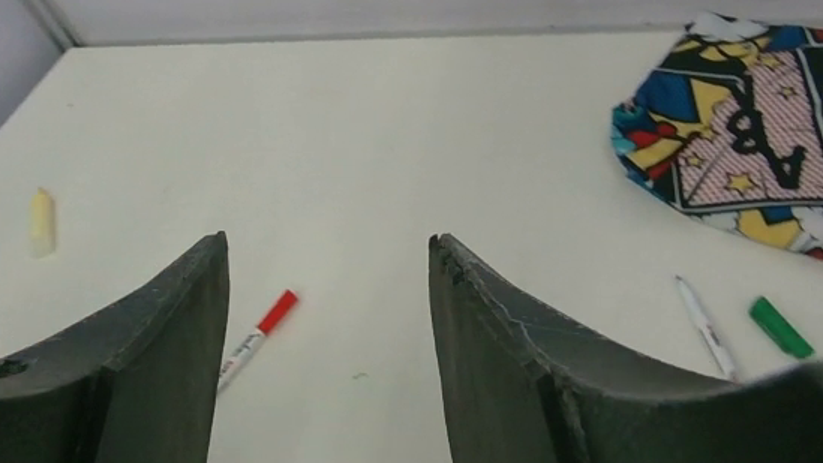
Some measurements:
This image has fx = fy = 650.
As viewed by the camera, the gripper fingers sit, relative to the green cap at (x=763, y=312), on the left.
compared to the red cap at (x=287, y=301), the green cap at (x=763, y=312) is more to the right in this shot.
